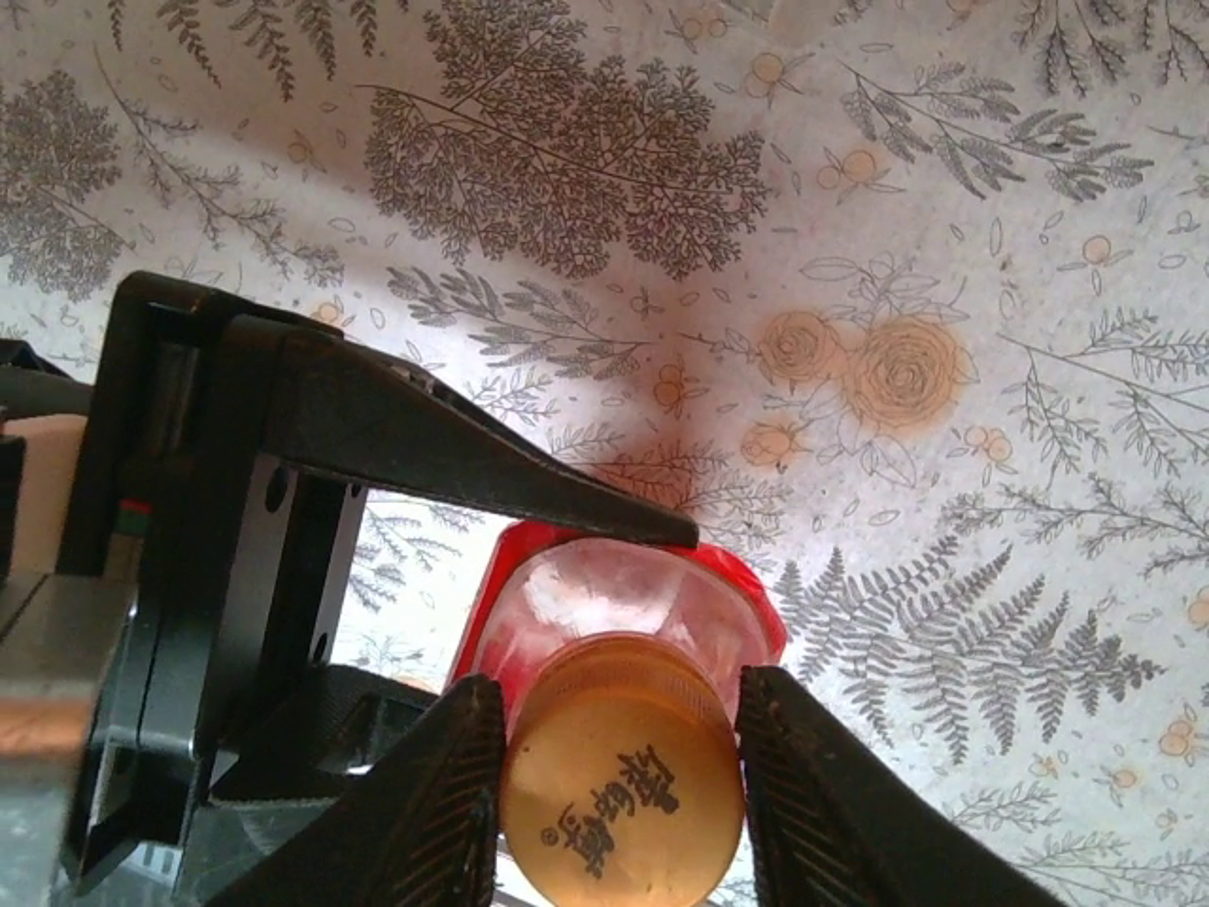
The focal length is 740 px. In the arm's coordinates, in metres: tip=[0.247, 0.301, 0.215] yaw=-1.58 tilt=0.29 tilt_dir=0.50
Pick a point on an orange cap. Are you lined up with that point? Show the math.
Orange cap: pixel (614, 804)
Spot straight below the gripper: (622, 706)
Offset right in the image ≈ 0.001 m
Offset up in the image ≈ -0.005 m
Image right, in the arm's axes = (cos(yaw), sin(yaw)) = (cos(-1.58), sin(-1.58)) = (-0.009, -1.000)
Image up, in the arm's axes = (-sin(yaw), cos(yaw)) = (1.000, -0.009)
Move = offset right · image right + offset up · image up = 0.001 · (-0.009, -1.000) + (-0.005) · (1.000, -0.009) = (-0.005, -0.001) m
New position = tip + move = (0.247, 0.301) + (-0.005, -0.001) = (0.242, 0.300) m
Distance to move = √((-0.005)² + (-0.001)²) = 0.005 m
Lined up (within 0.02 m)? 0.005 < 0.02, so yes
